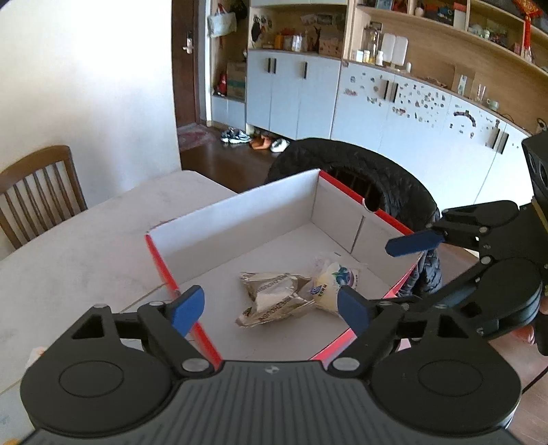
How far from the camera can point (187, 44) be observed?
2213mm

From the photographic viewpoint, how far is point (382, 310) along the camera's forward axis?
0.303 feet

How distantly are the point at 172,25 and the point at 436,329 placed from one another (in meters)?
3.092

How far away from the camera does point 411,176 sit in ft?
1.879

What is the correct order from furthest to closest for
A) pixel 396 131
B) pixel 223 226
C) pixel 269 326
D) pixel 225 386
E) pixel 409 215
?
pixel 396 131, pixel 409 215, pixel 223 226, pixel 269 326, pixel 225 386

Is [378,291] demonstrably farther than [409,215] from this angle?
No

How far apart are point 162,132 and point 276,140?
1429mm

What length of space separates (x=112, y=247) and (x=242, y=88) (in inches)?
94.25

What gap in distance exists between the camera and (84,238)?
39.2 centimetres

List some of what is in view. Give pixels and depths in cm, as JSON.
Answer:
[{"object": "pale worktop", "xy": [69, 246], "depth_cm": 37.1}]

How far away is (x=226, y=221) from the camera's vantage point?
335 mm

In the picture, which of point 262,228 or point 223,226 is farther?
point 262,228

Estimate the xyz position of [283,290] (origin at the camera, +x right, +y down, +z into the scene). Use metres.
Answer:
(0.014, 0.073, 0.295)

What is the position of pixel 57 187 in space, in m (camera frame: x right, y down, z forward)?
(-0.908, -0.175, 0.796)

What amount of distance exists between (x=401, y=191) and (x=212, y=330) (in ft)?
1.735

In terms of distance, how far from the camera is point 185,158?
88.67 inches

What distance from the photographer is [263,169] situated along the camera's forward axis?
2.143 meters

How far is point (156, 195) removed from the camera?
502 mm
